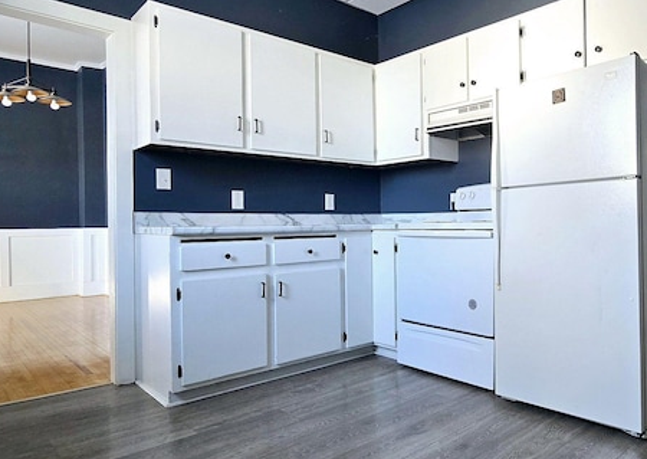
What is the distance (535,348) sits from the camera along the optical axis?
92.0 inches

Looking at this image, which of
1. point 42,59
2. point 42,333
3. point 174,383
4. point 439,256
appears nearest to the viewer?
point 174,383

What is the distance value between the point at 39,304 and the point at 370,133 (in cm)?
432

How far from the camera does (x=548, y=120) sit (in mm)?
2294

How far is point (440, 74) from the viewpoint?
326 cm

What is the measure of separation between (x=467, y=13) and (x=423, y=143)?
989 millimetres

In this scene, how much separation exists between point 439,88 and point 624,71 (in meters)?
1.33

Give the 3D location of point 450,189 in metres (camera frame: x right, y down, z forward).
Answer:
(0.93, -0.29, 3.56)

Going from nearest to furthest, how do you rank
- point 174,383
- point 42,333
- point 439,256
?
point 174,383 < point 439,256 < point 42,333

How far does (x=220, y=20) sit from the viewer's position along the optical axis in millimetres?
2945

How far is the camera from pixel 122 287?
2.72 metres

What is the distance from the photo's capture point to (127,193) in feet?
8.94

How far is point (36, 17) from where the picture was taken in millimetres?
2473

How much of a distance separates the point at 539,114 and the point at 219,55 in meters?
1.76

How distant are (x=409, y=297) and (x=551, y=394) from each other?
95 cm

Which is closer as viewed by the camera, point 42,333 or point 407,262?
point 407,262

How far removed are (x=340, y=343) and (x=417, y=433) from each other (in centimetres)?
102

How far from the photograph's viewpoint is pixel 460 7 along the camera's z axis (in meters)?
3.51

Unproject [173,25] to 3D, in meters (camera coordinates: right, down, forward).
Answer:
(-0.83, -1.12, 2.61)

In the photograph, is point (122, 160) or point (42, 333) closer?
point (122, 160)

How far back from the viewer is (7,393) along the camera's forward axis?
2.53 metres

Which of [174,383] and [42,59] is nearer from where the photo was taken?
[174,383]

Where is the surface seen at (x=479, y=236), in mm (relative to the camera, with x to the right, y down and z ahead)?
(830, 39, 2601)
